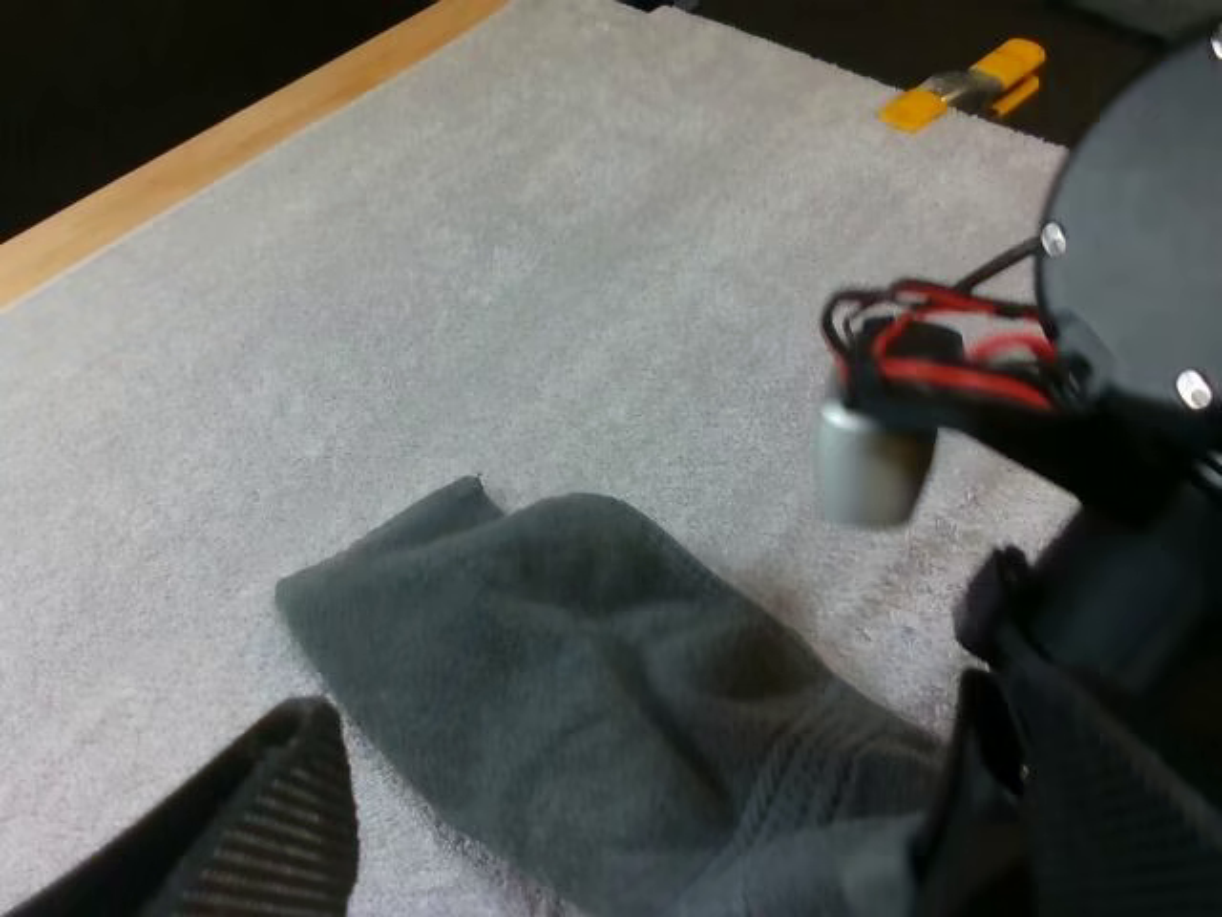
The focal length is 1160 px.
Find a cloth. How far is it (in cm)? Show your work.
Position in the image: (583, 698)
Opposite edges: (507, 859), (721, 582)
Span in pixels = sqrt((721 - 507)**2 + (859 - 582)**2) = 350 px
Real span ~ 13.1 cm
Distance from the camera = focal length * real span / span in pixels = 1160 * 13.1 / 350 = 43.4 cm
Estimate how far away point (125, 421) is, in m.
0.527
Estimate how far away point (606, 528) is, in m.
0.469
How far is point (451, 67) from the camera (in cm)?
70.8
